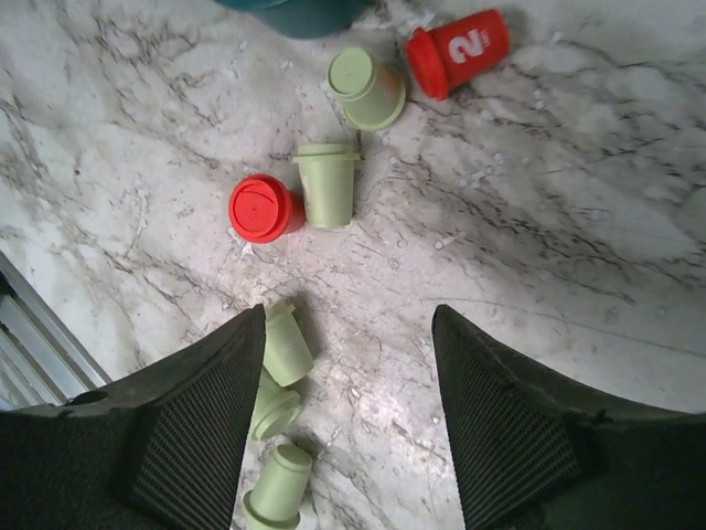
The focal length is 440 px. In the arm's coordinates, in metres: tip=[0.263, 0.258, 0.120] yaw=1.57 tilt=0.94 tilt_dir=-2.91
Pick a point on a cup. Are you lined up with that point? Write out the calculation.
Cup: pixel (449, 54)
Where the gripper would land if lowered vertically: (402, 302)
Offset right in the image ≈ 0.032 m
Offset up in the image ≈ 0.119 m
Image right, in the arm's axes = (cos(yaw), sin(yaw)) = (cos(1.57), sin(1.57)) = (0.001, 1.000)
Image up, in the arm's axes = (-sin(yaw), cos(yaw)) = (-1.000, 0.001)
Move = offset right × image right + offset up × image up = 0.032 × (0.001, 1.000) + 0.119 × (-1.000, 0.001) = (-0.119, 0.032) m
New position = tip + move = (0.263, 0.258) + (-0.119, 0.032) = (0.144, 0.290) m
Distance to move = √((-0.119)² + 0.032²) = 0.123 m
Lined up (within 0.02 m)? 0.123 ≥ 0.02, so no
